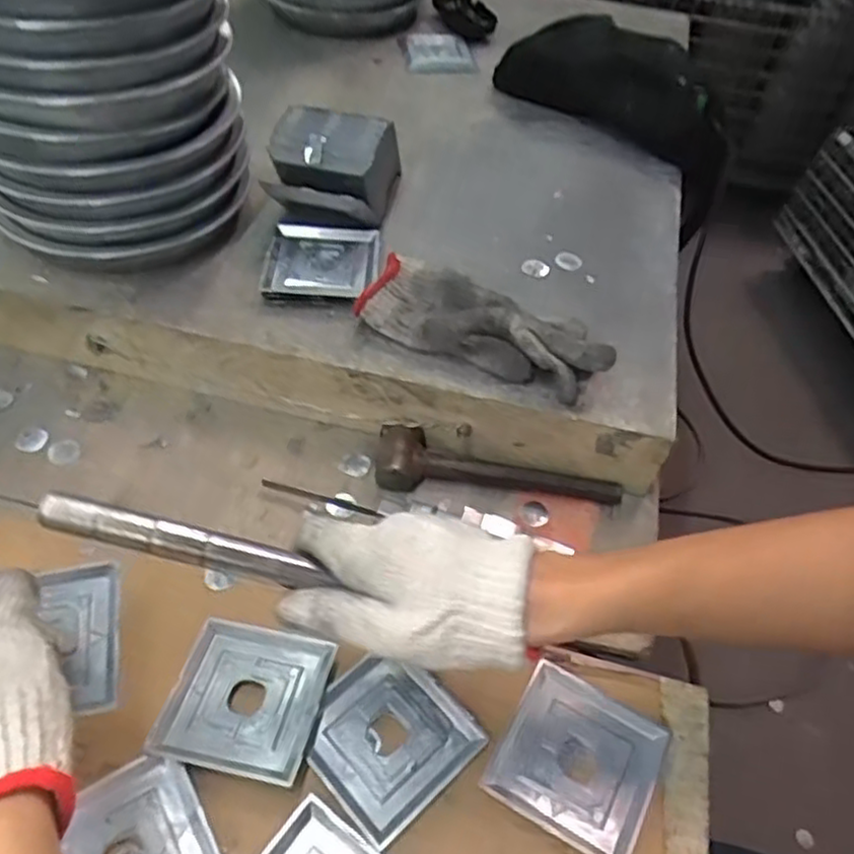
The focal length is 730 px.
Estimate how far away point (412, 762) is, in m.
0.437
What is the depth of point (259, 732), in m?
0.439
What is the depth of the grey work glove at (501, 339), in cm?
55.7
